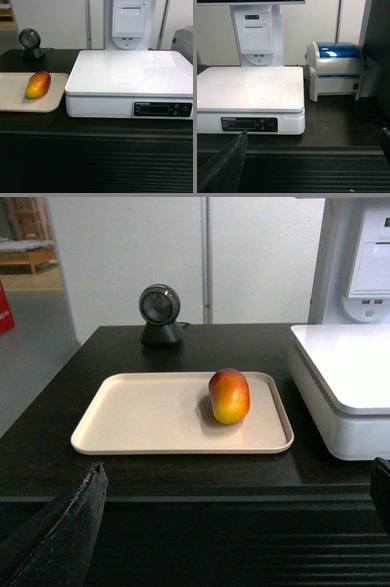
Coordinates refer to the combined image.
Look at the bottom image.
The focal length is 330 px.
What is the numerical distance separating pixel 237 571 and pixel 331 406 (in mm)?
247

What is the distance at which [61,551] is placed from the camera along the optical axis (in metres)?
0.076

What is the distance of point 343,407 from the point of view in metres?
0.357

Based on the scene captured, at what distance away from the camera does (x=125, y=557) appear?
426 millimetres

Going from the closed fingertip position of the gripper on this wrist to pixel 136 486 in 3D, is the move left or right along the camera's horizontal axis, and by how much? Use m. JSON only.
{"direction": "left", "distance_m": 0.081}

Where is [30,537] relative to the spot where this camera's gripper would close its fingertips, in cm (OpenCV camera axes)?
(-4.8, 0.6, -3.0)

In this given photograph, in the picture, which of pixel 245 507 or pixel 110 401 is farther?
pixel 110 401

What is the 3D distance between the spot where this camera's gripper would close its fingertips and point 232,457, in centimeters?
32.8

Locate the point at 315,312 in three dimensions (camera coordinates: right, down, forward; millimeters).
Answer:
(260, -173, 694)

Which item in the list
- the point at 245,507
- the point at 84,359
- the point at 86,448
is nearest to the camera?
the point at 245,507

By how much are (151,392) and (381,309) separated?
47.9cm

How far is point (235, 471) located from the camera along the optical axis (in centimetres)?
39.7

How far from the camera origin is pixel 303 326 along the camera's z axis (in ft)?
1.907

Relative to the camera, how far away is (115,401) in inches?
21.65

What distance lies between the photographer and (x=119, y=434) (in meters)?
0.470

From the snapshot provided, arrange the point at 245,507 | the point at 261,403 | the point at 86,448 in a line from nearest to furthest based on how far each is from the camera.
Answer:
the point at 245,507 < the point at 86,448 < the point at 261,403

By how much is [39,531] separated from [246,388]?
1.386 feet

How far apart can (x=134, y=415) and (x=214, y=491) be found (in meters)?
0.192

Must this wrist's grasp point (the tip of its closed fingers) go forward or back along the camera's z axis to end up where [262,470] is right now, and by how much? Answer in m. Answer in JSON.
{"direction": "forward", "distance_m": 0.295}

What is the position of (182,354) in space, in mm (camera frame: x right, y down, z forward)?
(-26, -82, 714)

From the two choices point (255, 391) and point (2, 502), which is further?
point (255, 391)

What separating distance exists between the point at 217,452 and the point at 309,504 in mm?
127

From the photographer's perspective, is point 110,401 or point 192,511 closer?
point 192,511

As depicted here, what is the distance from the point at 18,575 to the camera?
0.062 meters

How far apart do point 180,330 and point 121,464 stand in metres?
0.439

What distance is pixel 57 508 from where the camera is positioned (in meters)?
0.078

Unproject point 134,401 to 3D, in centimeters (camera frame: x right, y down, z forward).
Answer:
(-10.0, 1.7, 54.5)
